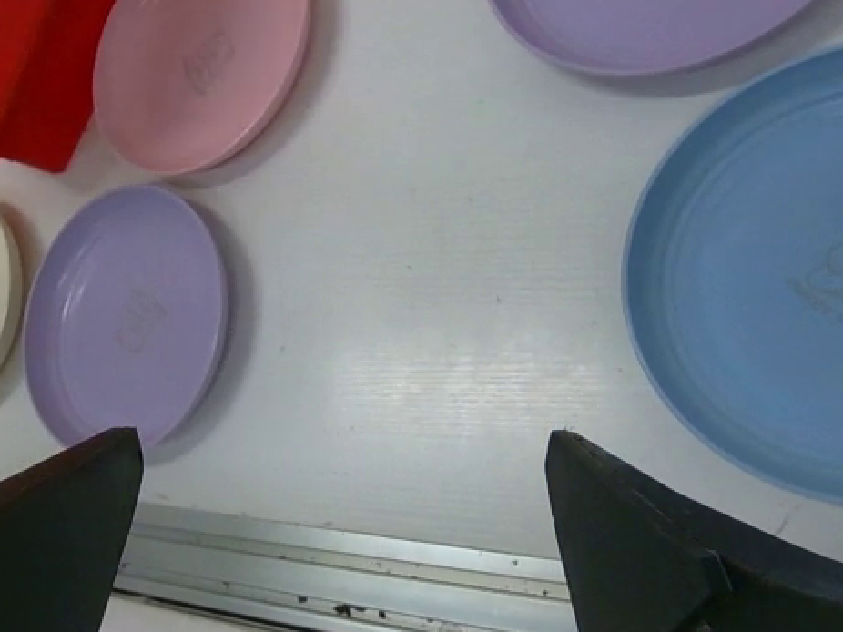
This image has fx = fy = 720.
camera-to-blue plate at (807, 288) distance (cm) = 32.0
TCP lateral offset to the blue plate at (807, 288) (cm; positive means left) = -20.3
